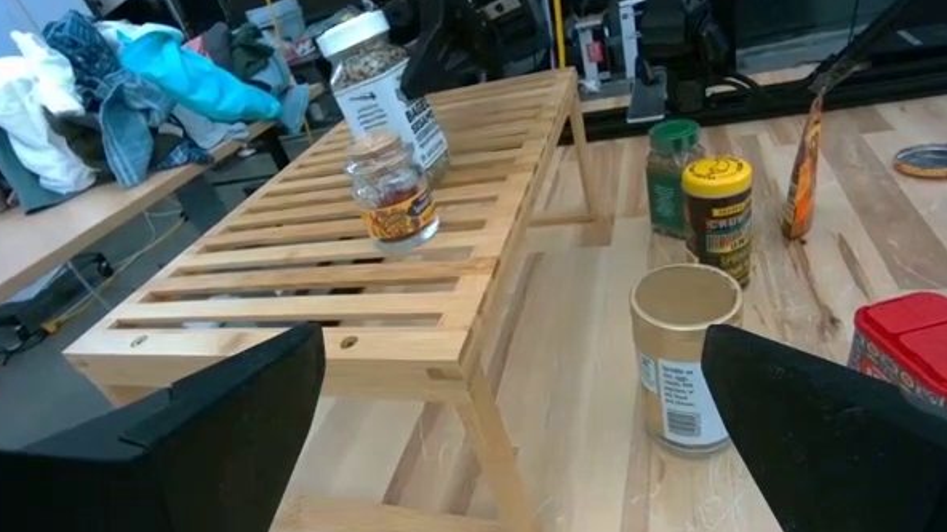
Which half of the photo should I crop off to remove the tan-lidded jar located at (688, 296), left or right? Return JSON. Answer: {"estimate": "right"}
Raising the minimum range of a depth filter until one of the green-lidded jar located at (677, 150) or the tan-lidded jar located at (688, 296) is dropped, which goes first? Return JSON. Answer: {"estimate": "the tan-lidded jar"}
